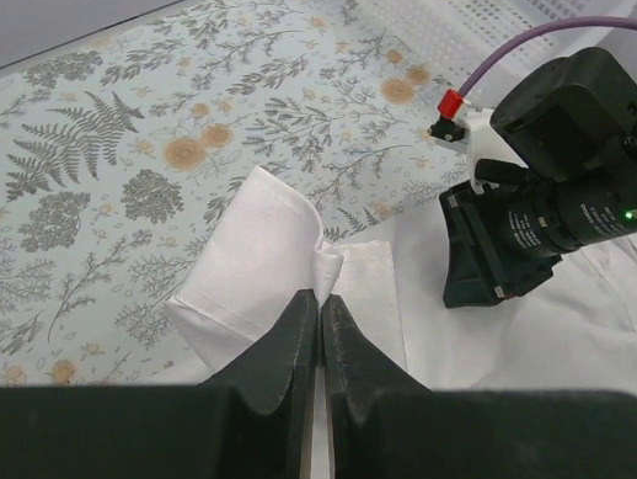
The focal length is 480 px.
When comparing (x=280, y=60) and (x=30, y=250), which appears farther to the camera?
(x=280, y=60)

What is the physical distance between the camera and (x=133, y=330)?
42.6 centimetres

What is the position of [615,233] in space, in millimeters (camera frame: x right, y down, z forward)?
(189, -4, 303)

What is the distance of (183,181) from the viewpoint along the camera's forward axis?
0.49 metres

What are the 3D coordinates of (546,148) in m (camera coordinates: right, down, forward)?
(0.136, -0.054, 0.286)

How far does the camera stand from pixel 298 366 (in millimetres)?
88

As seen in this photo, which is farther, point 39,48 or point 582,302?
point 39,48

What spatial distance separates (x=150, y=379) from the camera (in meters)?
0.41

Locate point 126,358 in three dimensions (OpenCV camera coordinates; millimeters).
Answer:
(-166, 103, 416)

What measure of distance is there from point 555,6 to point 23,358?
73.8 centimetres

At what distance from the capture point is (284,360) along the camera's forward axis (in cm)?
9.0

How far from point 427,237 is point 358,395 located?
44.8cm

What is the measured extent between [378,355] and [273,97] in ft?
1.63

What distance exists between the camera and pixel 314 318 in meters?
0.12

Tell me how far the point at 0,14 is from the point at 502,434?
2.016ft

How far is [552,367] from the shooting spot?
0.47 metres

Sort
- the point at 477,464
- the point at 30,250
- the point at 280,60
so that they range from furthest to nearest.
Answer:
1. the point at 280,60
2. the point at 30,250
3. the point at 477,464

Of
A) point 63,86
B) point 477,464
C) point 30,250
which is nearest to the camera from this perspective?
point 477,464

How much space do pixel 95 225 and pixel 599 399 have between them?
0.49 meters

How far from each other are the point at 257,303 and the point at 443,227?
1.276 ft

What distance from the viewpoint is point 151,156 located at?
0.50 m

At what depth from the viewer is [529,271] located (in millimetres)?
372

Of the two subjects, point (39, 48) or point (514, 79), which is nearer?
point (514, 79)
